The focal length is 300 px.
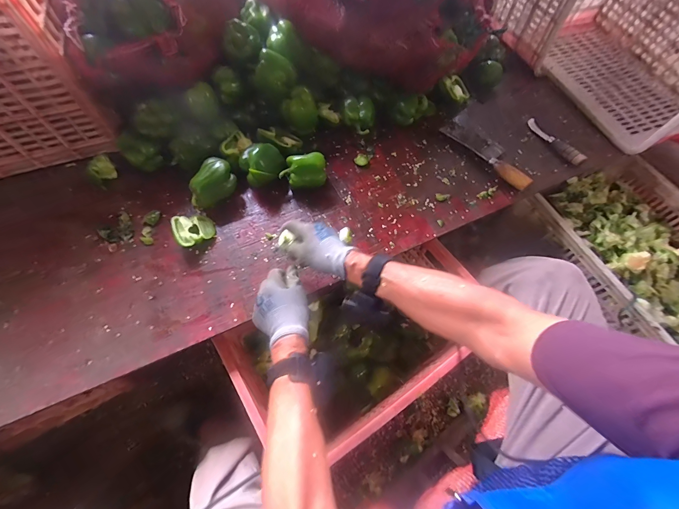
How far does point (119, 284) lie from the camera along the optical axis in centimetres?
54.6

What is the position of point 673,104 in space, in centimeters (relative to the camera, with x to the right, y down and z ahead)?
(86.3, -39.0, 78.1)

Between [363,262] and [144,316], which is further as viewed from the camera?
[144,316]

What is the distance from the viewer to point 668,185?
0.769 metres

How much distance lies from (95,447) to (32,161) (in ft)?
2.181

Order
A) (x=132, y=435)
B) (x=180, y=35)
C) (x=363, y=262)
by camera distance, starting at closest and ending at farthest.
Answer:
1. (x=363, y=262)
2. (x=180, y=35)
3. (x=132, y=435)

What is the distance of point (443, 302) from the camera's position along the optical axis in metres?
0.380

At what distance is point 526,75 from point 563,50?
127 millimetres

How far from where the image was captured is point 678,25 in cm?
77.0

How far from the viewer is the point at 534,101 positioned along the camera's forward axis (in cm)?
81.4

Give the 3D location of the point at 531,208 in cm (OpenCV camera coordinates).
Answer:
(49.4, -11.9, 77.9)

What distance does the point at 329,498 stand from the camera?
1.028 ft

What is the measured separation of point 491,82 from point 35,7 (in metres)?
0.988

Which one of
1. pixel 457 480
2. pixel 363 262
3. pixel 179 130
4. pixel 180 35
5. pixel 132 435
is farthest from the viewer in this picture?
pixel 132 435

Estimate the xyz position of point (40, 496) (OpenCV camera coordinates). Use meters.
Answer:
(-0.651, 0.526, 0.662)

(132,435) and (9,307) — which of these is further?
(132,435)

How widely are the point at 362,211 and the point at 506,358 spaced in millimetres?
404

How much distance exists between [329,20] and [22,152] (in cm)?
68.6

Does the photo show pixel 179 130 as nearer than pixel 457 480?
No

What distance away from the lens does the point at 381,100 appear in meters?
0.767

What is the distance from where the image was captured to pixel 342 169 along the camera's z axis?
2.319ft

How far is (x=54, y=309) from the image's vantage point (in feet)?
1.717

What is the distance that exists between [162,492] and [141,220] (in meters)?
0.594
